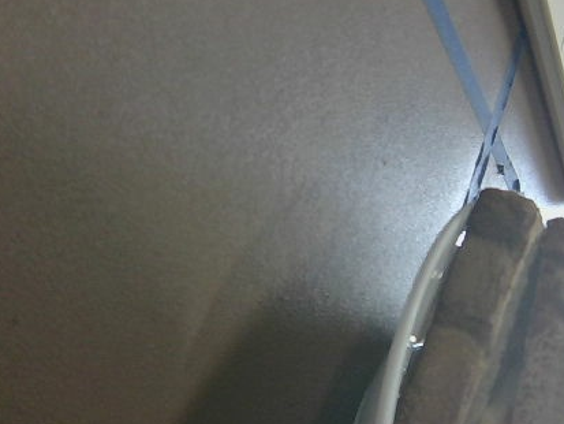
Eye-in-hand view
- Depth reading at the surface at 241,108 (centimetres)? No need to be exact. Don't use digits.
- Fourteen centimetres.
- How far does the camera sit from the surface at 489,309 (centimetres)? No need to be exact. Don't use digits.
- Fifteen centimetres.
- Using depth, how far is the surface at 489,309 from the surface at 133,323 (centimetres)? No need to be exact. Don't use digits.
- Nine centimetres.
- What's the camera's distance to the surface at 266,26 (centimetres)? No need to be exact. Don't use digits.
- Fourteen centimetres.
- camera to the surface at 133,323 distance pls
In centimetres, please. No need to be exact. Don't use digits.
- Twelve centimetres.
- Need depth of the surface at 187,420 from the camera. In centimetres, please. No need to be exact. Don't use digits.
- Thirteen centimetres.
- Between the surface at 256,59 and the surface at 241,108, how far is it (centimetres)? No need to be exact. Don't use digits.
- One centimetre.
